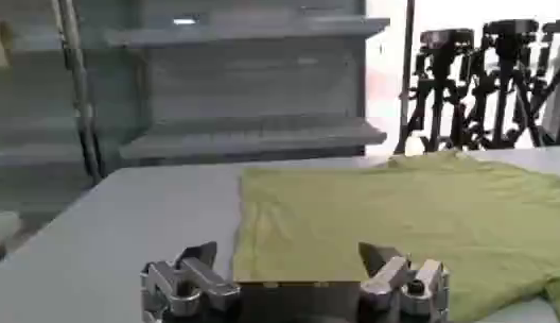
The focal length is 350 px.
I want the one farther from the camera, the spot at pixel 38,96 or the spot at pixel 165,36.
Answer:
spot at pixel 38,96
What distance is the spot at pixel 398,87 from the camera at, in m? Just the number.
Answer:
1.54
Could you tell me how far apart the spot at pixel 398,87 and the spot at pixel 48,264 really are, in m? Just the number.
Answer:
1.45
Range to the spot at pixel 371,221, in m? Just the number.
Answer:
0.47
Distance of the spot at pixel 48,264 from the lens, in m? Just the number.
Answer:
0.40
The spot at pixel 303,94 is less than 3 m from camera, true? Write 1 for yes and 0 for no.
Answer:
1
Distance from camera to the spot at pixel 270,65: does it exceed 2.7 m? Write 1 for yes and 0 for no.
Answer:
0
